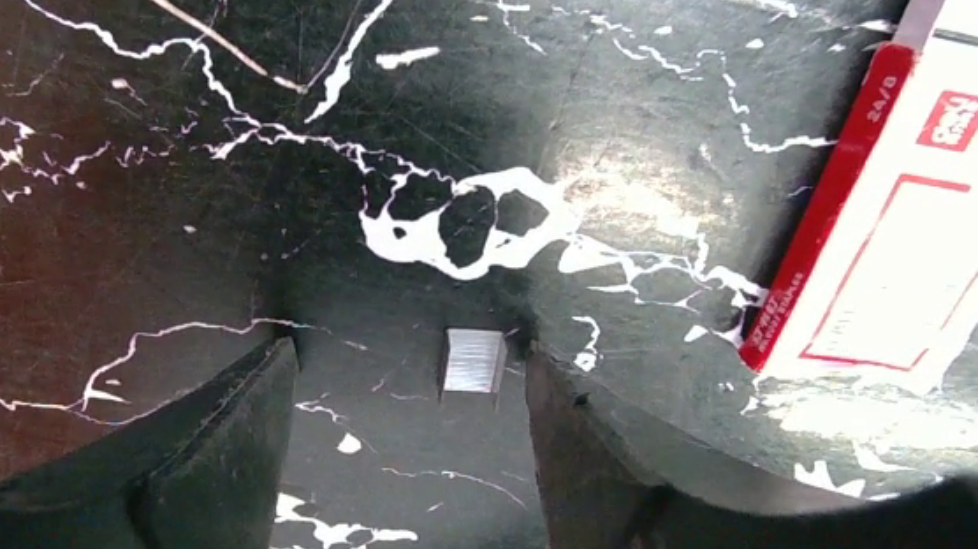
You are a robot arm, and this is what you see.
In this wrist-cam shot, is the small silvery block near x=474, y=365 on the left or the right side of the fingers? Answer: Right
